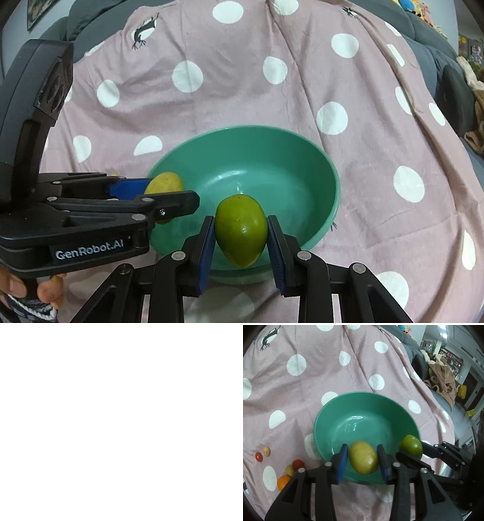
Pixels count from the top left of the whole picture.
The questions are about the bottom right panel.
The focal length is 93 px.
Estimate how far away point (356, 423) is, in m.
0.251
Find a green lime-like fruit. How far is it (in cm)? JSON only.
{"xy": [411, 446], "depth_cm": 11.1}
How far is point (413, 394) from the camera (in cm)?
37.2
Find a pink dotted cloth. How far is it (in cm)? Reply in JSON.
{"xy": [318, 377], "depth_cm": 26.9}
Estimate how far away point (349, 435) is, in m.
0.228
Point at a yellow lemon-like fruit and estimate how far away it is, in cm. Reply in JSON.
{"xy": [363, 459], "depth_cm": 9.1}
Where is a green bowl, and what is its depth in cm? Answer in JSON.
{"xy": [366, 403], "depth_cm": 24.5}
